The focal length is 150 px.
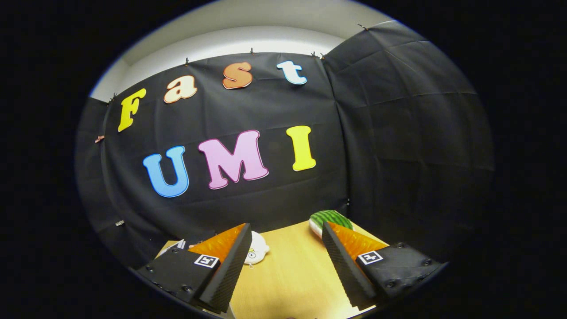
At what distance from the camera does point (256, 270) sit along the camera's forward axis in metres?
0.428

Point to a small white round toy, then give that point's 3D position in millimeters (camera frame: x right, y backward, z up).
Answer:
(257,250), at (-122, -483, -395)

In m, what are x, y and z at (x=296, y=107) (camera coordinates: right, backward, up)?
(0.060, -0.918, 0.452)

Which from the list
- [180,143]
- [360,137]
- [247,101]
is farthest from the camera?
[360,137]

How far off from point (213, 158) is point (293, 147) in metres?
0.497

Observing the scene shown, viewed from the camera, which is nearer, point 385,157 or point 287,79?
point 385,157

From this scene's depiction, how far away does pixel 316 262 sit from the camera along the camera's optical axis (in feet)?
1.442

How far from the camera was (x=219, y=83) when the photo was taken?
0.718 metres

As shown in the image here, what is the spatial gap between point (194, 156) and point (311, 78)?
105.4 centimetres

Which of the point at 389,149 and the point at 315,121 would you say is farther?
the point at 315,121

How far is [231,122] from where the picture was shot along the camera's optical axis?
0.780m

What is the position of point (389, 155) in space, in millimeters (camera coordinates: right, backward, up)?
(618, -722, 66)

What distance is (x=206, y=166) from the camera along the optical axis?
749 millimetres

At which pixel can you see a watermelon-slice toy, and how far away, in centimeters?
(325, 218), 55.2 centimeters

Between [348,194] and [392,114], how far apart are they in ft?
2.593

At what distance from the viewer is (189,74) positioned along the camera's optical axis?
2.061ft

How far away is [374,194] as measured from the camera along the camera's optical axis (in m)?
0.864

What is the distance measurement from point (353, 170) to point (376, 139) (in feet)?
1.099

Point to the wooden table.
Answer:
(288, 274)

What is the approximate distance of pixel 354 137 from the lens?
0.963m
